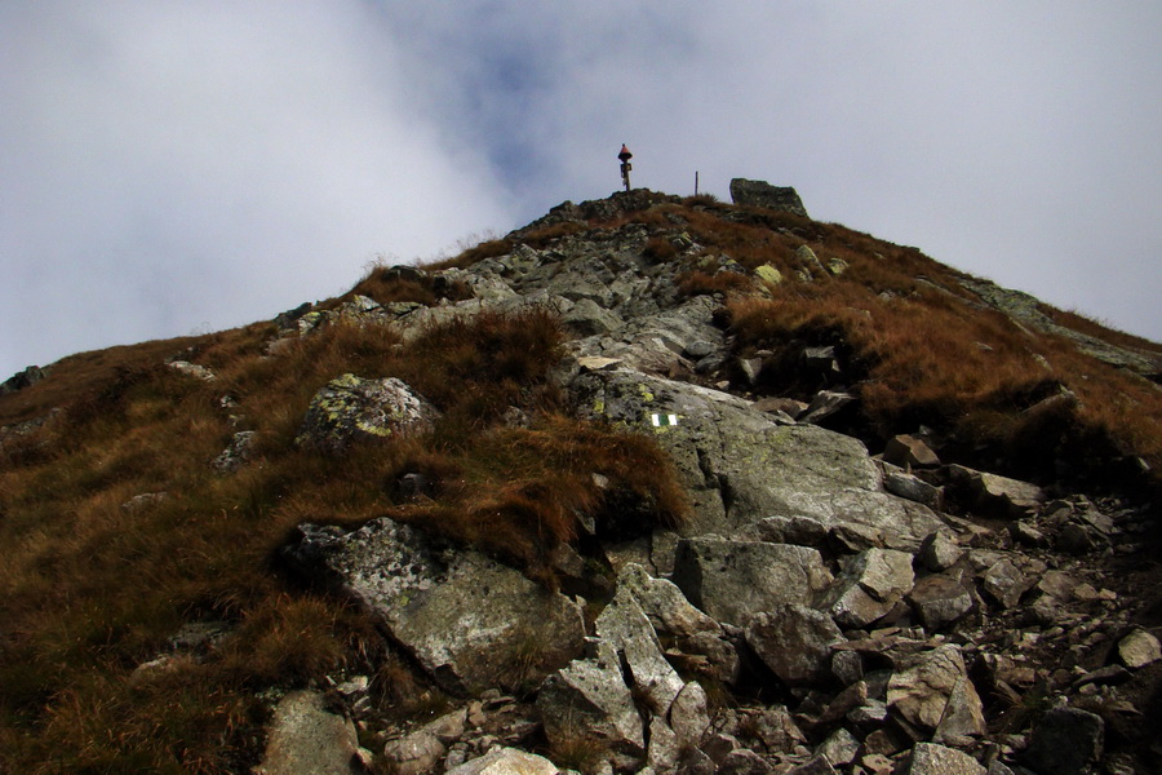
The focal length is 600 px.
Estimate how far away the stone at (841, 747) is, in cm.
375.0
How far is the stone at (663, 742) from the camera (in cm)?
401.2
